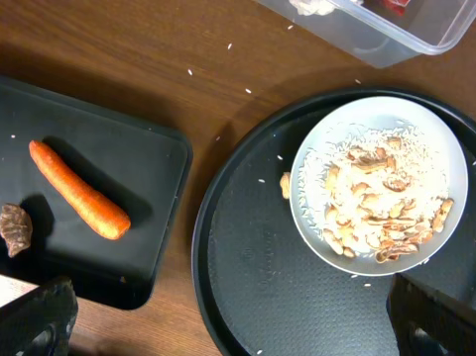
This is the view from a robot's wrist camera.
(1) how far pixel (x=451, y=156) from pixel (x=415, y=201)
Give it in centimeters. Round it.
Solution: 6 cm
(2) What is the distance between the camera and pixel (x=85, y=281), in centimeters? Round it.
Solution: 35 cm
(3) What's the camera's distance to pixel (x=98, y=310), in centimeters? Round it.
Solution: 36 cm
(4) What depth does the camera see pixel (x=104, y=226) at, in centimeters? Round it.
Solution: 32 cm
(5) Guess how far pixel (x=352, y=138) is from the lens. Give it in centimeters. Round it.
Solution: 34 cm
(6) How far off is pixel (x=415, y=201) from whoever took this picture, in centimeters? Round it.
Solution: 34 cm
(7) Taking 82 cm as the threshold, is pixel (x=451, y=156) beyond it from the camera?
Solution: Nope
